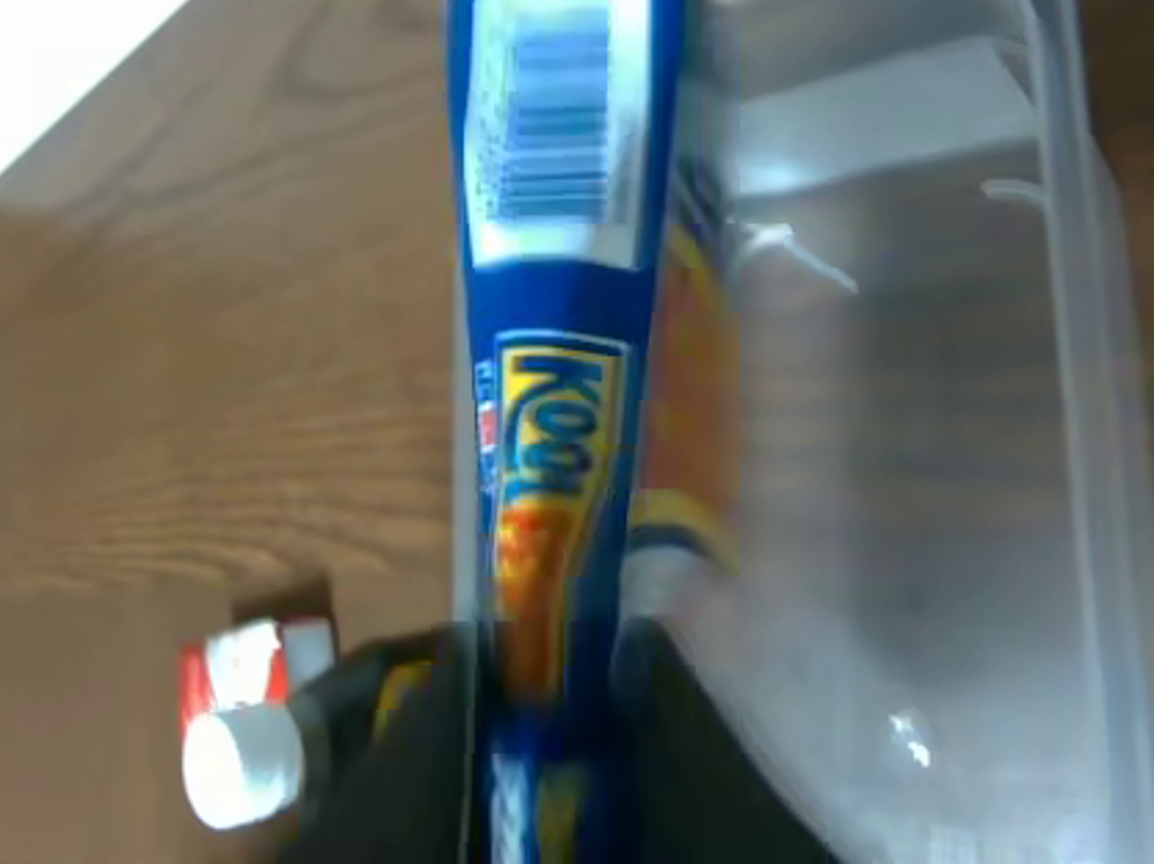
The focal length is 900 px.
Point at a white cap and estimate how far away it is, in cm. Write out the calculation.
Location: (241, 741)
Edges: (183, 776), (302, 756)
Apparent span = sqrt((302 - 183)^2 + (776 - 756)^2) = 121 px
Real span: about 3.3 cm
Depth = focal length * real span / apparent span = 900 * 3.3 / 121 = 24.5 cm
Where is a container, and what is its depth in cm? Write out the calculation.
Location: (928, 647)
Edges: (745, 423), (1140, 377)
Apparent span = sqrt((1140 - 745)^2 + (423 - 377)^2) = 398 px
Real span: about 10.1 cm
Depth = focal length * real span / apparent span = 900 * 10.1 / 398 = 22.8 cm
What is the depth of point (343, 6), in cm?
42.8
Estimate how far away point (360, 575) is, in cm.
38.3
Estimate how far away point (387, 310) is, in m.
0.385
